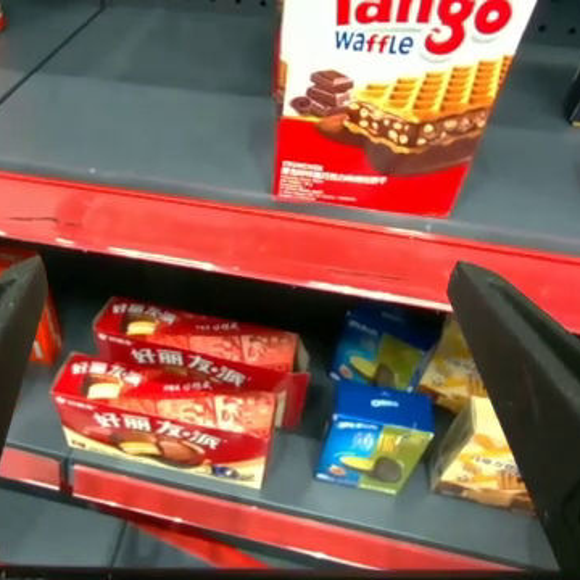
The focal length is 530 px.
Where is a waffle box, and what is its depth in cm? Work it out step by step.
Position in the image: (397, 65)
Endpoints: (285, 99), (490, 109)
Apparent size = √((490 − 285)² + (109 − 99)²) = 205 px
True size ≈ 9.7 cm
Depth = focal length × true size ÷ apparent size = 530 × 9.7 ÷ 205 = 25.1 cm
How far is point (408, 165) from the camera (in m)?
0.269
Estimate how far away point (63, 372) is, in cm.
57.2
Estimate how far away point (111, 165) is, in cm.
31.2
